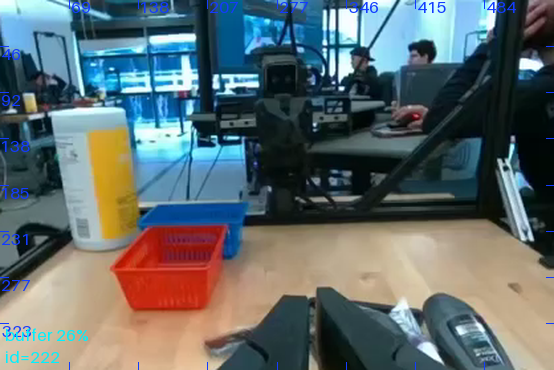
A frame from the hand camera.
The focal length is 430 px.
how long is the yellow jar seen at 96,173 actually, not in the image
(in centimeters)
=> My estimate is 21.6 cm.
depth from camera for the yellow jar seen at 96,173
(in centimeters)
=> 63.5 cm.
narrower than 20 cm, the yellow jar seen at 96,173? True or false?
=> True.
